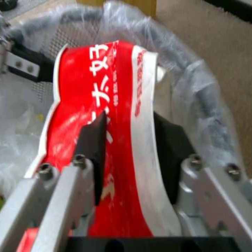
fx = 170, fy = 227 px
Q: Is it more than 10 cm from the camera to point x=89, y=164?
A: Nope
Q: I'd like the distance from the camera to the crushed red-and-white carton at x=109, y=115. (in centimetres)
A: 13.7 cm
Q: distance camera point x=237, y=119
(in centimetres)
A: 59.4 cm
Q: Depth reading at point x=102, y=84, in centimetres?
A: 14.3 cm
Q: Are the camera and point x=116, y=128 separated by more than 9 cm?
A: Yep
Q: How far is point x=242, y=126 from me, looking through this camera, in centimetres?
A: 58.1 cm
Q: Determine whether point x=99, y=56 is located at a distance greater than 7 cm from the camera.
A: Yep
Q: Point x=116, y=72 is how far from the camera, in centimetres?
A: 13.8 cm
